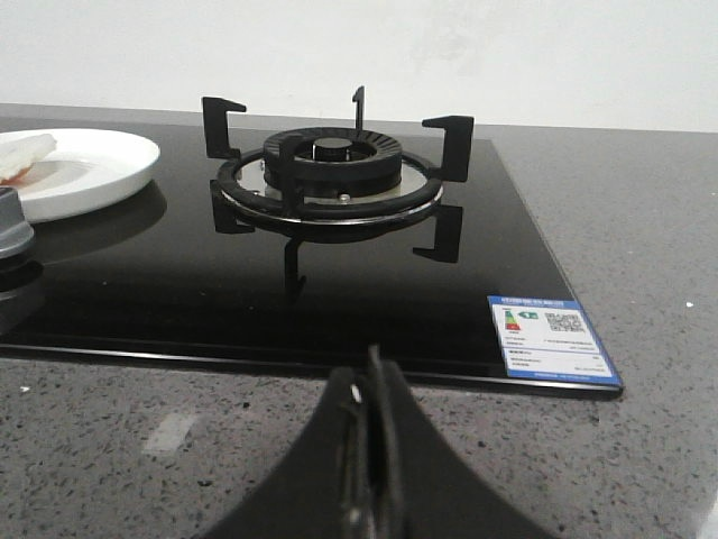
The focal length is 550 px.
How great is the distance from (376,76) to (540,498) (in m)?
0.581

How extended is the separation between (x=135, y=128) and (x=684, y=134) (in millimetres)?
649

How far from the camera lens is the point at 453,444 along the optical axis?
20.8 cm

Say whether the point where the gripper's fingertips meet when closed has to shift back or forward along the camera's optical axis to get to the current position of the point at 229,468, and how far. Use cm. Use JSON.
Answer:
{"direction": "forward", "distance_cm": 7.9}

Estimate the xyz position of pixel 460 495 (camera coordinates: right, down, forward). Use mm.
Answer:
(13, 29, 69)

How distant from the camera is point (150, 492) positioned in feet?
0.609

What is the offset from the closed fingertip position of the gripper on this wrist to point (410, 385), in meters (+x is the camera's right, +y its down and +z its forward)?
(0.020, 0.024, 0.121)

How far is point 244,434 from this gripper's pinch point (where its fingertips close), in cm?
11.0

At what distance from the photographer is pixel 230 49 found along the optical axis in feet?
2.219

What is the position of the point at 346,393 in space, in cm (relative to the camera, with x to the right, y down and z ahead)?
(-0.2, 2.4, 9.8)

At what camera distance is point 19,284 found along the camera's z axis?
294 millimetres

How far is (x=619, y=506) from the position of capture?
0.185 m

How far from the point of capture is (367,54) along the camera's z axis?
67.1 cm

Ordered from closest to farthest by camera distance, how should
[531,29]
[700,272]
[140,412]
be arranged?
[140,412] → [700,272] → [531,29]

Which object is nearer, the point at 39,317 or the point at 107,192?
the point at 39,317

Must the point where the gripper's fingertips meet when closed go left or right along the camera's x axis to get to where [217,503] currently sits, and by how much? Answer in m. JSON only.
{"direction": "left", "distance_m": 0.048}

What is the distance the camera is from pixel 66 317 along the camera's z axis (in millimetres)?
269

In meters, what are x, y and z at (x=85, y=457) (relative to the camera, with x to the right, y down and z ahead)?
(-0.096, 0.071, 0.198)

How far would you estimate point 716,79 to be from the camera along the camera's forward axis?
26.05 inches

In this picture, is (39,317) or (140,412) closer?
(140,412)

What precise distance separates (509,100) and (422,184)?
324 millimetres

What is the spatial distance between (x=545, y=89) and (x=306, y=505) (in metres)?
0.697

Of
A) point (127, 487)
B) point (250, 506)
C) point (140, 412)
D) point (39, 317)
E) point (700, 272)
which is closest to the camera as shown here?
point (250, 506)

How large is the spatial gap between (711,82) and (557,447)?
25.12 inches

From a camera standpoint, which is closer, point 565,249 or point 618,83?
point 565,249

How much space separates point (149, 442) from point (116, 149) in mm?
365

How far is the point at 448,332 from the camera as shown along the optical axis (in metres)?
0.262
